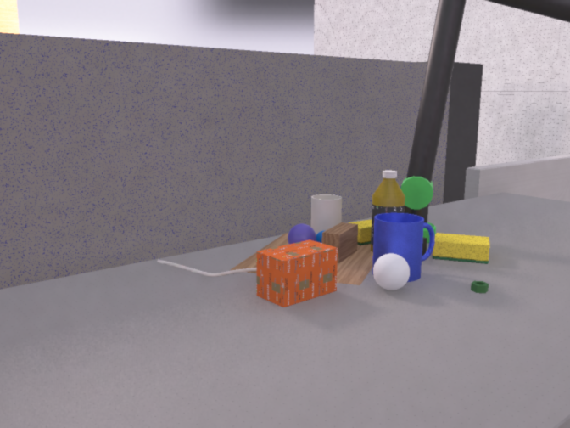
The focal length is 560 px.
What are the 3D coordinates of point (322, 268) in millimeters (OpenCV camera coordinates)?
(63, 91, 934)

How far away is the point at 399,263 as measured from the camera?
94.6cm

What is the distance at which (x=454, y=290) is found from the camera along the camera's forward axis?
0.969 metres

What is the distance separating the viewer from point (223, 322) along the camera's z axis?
833mm

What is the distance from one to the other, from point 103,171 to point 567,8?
1.063 metres

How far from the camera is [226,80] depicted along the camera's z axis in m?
1.485

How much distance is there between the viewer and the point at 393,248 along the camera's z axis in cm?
100.2

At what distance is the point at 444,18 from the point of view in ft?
3.888

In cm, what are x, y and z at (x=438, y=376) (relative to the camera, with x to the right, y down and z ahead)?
(18.6, 19.6, 67.2)

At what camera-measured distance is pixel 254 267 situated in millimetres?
1073

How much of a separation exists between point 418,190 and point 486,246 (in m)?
0.210

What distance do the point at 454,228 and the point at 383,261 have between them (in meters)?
0.553

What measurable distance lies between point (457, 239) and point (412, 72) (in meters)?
0.970

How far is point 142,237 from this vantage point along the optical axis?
140.6 centimetres

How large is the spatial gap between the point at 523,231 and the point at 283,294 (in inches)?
31.49

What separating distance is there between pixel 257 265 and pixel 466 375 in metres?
0.384

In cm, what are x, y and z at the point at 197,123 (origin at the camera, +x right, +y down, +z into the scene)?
(-22.6, -23.3, 145.1)

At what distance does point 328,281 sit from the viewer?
948 mm
